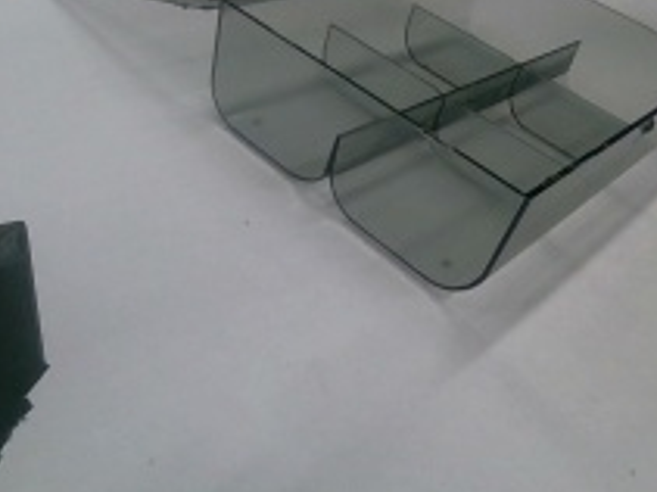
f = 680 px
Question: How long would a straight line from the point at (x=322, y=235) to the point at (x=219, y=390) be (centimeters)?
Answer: 7.0cm

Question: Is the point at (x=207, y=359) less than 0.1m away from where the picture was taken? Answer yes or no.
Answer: no

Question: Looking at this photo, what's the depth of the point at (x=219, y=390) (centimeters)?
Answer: 16.3cm

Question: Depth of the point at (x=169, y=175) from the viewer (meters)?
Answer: 0.219m

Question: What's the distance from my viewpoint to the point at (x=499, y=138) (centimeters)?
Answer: 28.7cm

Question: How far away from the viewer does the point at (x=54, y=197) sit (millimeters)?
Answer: 198mm

